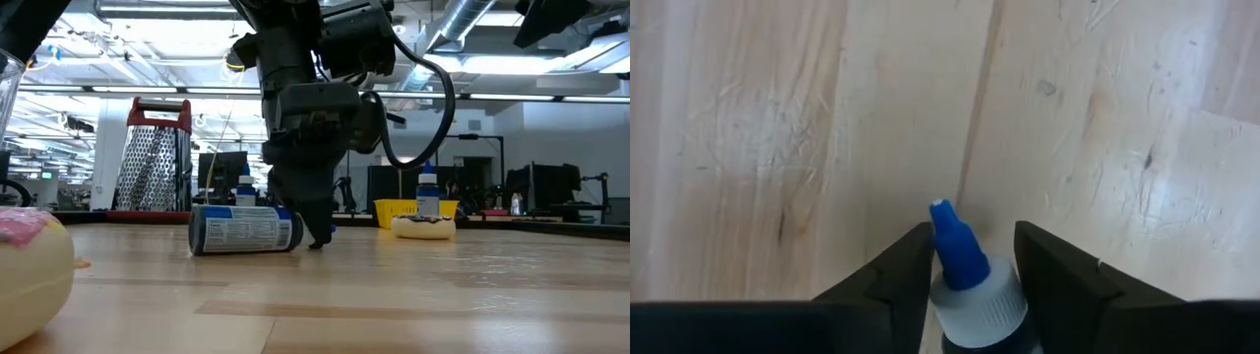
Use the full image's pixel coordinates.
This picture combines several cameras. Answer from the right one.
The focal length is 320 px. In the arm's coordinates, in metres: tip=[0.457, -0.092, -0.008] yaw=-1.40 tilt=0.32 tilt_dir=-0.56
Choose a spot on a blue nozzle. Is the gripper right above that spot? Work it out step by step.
Blue nozzle: pixel (954, 247)
Where the gripper would land: (976, 235)
Error right in the picture ≈ -0.012 m
Error up in the picture ≈ 0.002 m
Picture right, in the arm's axes = (cos(yaw), sin(yaw)) = (cos(-1.40), sin(-1.40)) = (0.170, -0.985)
Picture up, in the arm's axes = (-sin(yaw), cos(yaw)) = (0.985, 0.170)
Move = error right × picture right + error up × picture up = -0.012 × (0.170, -0.985) + 0.002 × (0.985, 0.170) = (0.000, 0.012) m
New position = tip + move = (0.457, -0.092) + (0.000, 0.012) = (0.457, -0.080) m
Length of the move = √(0.000² + 0.012²) = 0.012 m
Lined up (within 0.02 m)? 0.012 < 0.02, so yes
